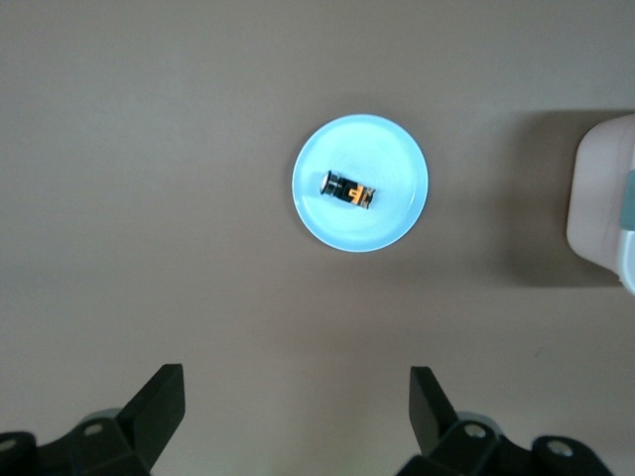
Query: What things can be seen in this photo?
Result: The photo shows a small cylinder that looks like a battery on a light blue plate, part of a pale rounded object, two black gripper fingers and a plain greyish surface.
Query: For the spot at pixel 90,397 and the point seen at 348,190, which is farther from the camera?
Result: The spot at pixel 90,397.
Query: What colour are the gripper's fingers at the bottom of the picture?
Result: The gripper's fingers are black.
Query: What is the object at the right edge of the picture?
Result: It is a pale, rounded container-like object with a blue-green part, only partly in view.
